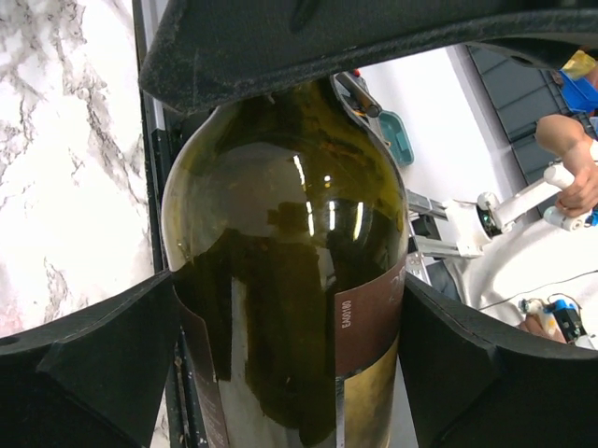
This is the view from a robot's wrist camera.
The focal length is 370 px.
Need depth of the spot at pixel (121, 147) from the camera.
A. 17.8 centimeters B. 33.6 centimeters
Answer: B
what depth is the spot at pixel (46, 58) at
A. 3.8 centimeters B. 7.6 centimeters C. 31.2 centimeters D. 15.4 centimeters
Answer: C
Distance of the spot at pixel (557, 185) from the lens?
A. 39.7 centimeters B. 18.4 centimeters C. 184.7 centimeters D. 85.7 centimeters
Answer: D
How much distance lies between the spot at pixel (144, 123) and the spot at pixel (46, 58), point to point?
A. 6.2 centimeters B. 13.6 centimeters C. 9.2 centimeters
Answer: C
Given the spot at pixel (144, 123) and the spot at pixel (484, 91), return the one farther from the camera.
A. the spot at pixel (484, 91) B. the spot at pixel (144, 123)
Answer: A
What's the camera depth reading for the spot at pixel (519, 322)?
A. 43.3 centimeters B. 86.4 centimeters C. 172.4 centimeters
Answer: B
